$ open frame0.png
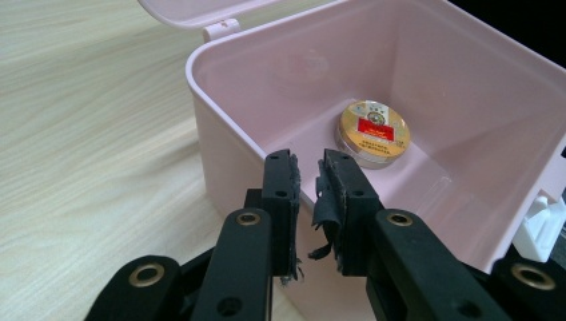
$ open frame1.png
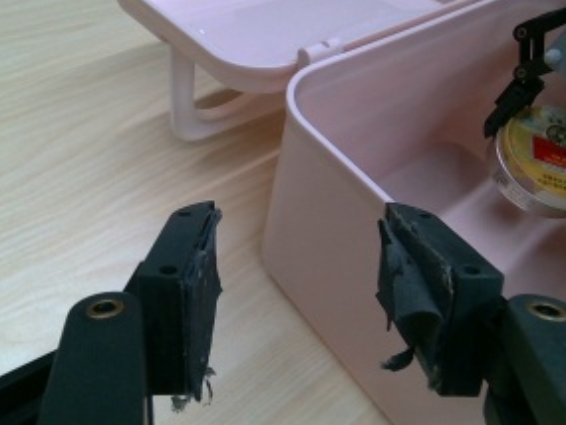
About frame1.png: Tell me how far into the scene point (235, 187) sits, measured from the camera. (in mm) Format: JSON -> {"result_mm": 298}
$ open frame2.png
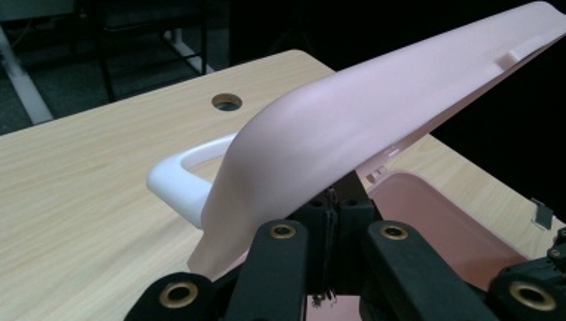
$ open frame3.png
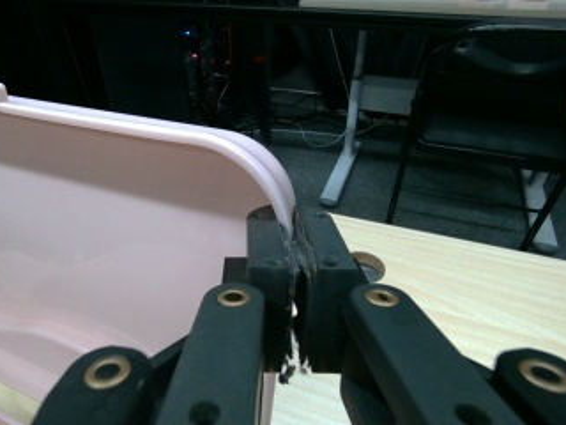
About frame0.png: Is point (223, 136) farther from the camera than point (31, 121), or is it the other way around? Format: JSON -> {"result": "point (31, 121)"}
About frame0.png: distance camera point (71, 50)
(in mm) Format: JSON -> {"result_mm": 306}
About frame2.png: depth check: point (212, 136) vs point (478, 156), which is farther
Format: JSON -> {"result": "point (478, 156)"}
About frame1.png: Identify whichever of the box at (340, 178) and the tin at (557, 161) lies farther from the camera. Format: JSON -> {"result": "tin"}
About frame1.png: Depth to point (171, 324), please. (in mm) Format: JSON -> {"result_mm": 75}
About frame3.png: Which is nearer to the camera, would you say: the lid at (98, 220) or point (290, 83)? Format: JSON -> {"result": "lid at (98, 220)"}
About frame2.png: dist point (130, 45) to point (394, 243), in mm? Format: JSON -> {"result_mm": 2028}
